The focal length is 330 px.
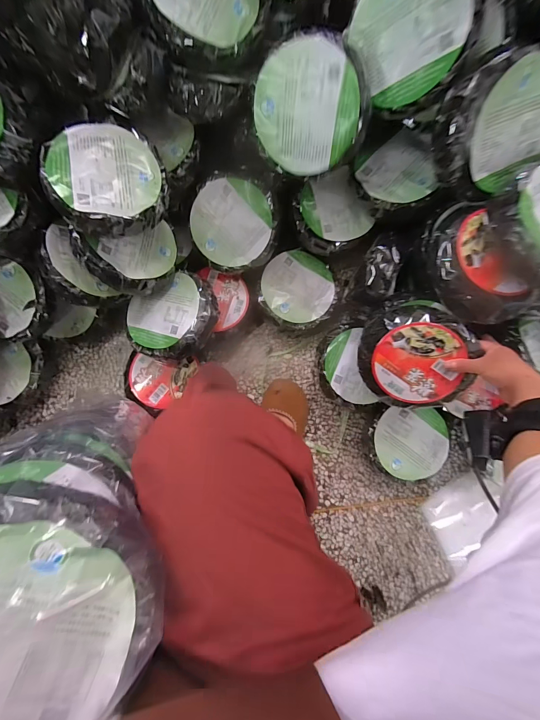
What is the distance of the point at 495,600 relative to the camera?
216 mm

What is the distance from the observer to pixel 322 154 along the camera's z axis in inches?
19.68

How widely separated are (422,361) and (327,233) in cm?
30.5

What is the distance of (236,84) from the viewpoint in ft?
1.63

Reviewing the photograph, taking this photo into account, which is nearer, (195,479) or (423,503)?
(195,479)

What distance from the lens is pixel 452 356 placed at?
1.694 feet

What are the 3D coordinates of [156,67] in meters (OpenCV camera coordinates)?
(-0.169, -0.435, 0.488)

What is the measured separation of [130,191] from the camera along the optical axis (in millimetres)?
496

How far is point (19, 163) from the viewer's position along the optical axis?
468mm

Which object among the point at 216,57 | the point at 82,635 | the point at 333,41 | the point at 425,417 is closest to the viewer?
the point at 82,635

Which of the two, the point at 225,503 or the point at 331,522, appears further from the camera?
the point at 331,522

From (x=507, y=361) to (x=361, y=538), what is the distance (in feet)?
1.51

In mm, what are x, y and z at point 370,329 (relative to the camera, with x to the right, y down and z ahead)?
(174, -54, 572)

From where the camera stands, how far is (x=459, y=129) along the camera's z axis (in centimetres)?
44.6

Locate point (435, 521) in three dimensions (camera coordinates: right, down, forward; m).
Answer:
(0.344, 0.334, 0.680)

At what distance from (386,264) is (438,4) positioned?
324mm

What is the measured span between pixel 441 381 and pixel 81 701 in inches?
21.64

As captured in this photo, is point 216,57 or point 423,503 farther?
point 423,503

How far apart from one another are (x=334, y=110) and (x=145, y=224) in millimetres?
320

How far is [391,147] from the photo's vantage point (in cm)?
58.4

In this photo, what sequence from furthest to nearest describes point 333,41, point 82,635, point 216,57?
point 216,57 > point 333,41 > point 82,635

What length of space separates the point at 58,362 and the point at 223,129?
57.5 cm

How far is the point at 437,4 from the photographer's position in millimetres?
411
